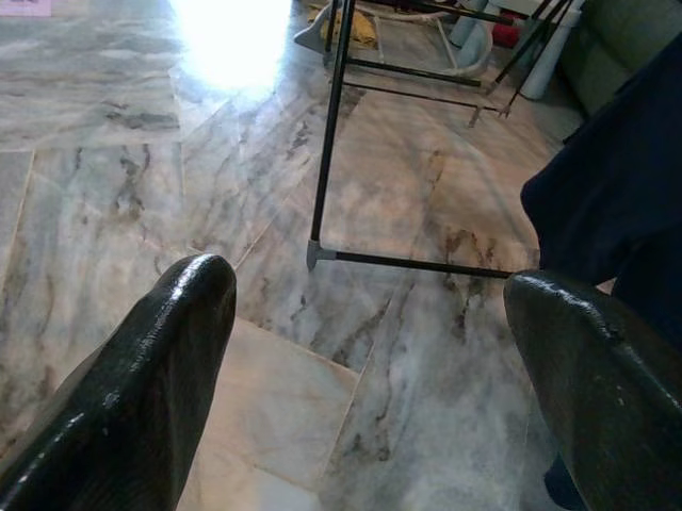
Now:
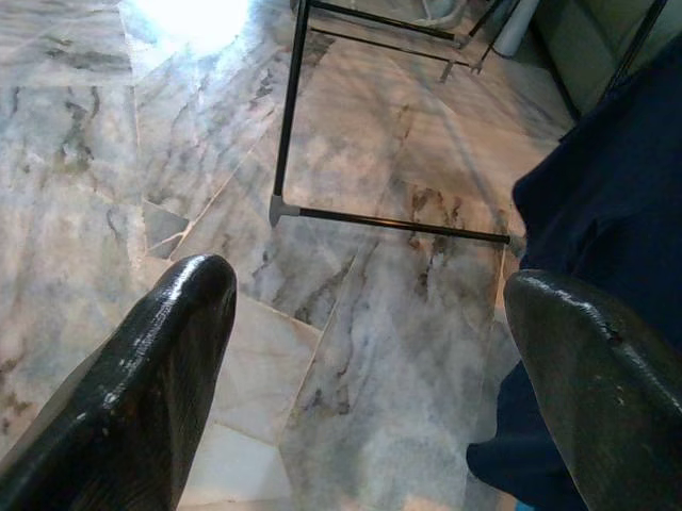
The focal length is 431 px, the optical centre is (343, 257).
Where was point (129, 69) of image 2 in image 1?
[177, 127]
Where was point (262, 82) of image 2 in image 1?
[298, 133]
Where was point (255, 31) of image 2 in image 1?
[291, 87]
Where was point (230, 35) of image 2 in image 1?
[268, 92]
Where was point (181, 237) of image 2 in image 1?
hidden
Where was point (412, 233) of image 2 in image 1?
[447, 275]
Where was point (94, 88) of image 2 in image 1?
[146, 146]
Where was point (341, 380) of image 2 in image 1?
[380, 425]
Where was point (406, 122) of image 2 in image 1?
[437, 167]
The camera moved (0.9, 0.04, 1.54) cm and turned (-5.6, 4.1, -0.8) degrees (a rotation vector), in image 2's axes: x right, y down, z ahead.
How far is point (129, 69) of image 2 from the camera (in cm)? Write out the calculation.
Match in image 1: (177, 127)
Lens distortion: small
With the camera's turn undone = (177, 127) rotated by (5.6, -4.1, 0.8) degrees = (136, 72)
Disparity in x = 136 - 129 = 7 px, too small to triangulate
Depth ≈ 95.6 cm
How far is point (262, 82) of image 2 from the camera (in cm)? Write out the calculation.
Match in image 1: (298, 133)
Lens distortion: small
With the camera's turn undone = (298, 133) rotated by (5.6, -4.1, 0.8) degrees = (267, 83)
Disparity in x = 267 - 262 = 5 px, too small to triangulate
Depth ≈ 104.0 cm
